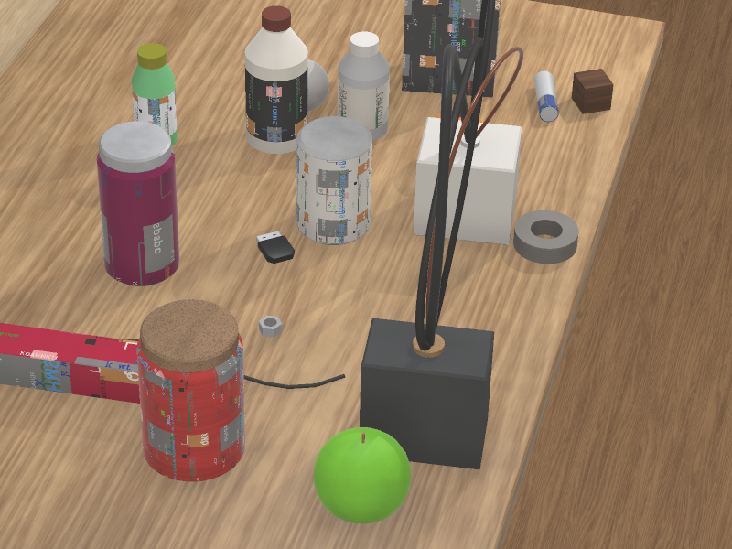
[INFO] the bottle at (155,90) depth value (metres): 2.1
[INFO] real distance the plug at (274,247) to the bottle at (155,90) (metres): 0.2
[INFO] distance camera to the plug at (274,247) (metres): 2.0
